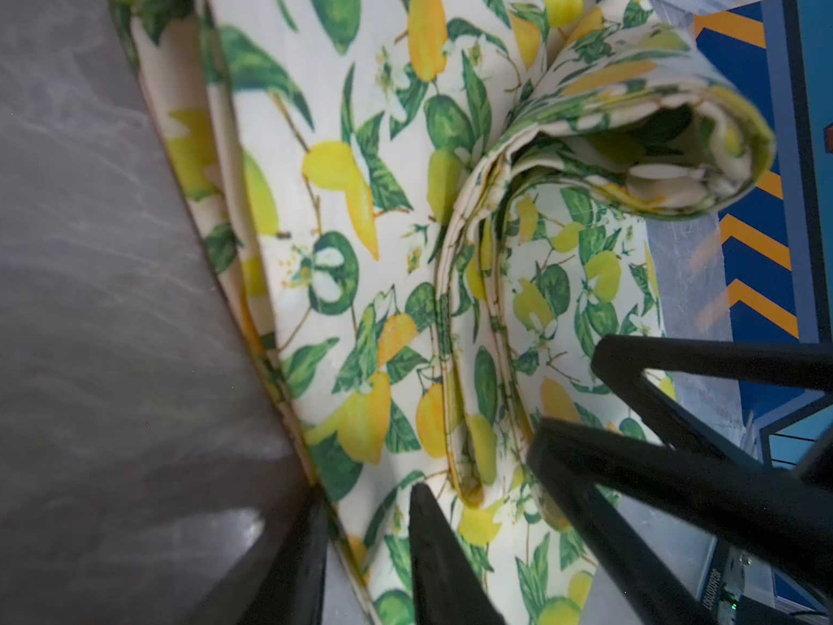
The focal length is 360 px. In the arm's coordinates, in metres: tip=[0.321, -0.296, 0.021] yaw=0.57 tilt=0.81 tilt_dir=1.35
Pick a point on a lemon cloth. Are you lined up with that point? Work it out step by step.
Lemon cloth: pixel (431, 161)
Where the gripper would land if lowered vertically: (367, 508)
Error right in the image ≈ 0.019 m
Error up in the image ≈ 0.089 m
Image right, in the arm's axes = (cos(yaw), sin(yaw)) = (cos(0.57), sin(0.57)) = (0.842, 0.540)
Image up, in the arm's axes = (-sin(yaw), cos(yaw)) = (-0.540, 0.842)
Move = error right * image right + error up * image up = 0.019 * (0.842, 0.540) + 0.089 * (-0.540, 0.842) = (-0.032, 0.085) m
New position = tip + move = (0.321, -0.296) + (-0.032, 0.085) = (0.289, -0.211) m
Length of the move = sqrt((-0.032)^2 + 0.085^2) = 0.091 m
Lined up (within 0.02 m)? 0.091 >= 0.02, so no
